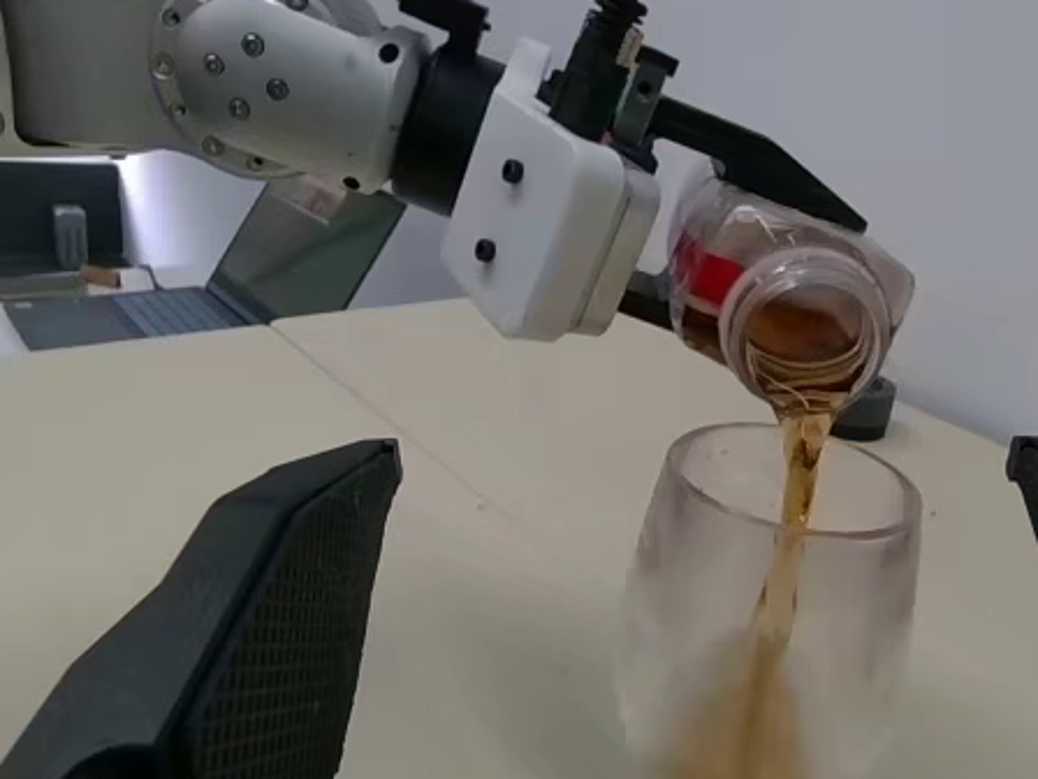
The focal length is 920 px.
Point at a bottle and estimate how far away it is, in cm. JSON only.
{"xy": [793, 300], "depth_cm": 19.7}
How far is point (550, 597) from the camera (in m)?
0.394
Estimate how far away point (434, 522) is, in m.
0.439
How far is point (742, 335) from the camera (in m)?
0.203
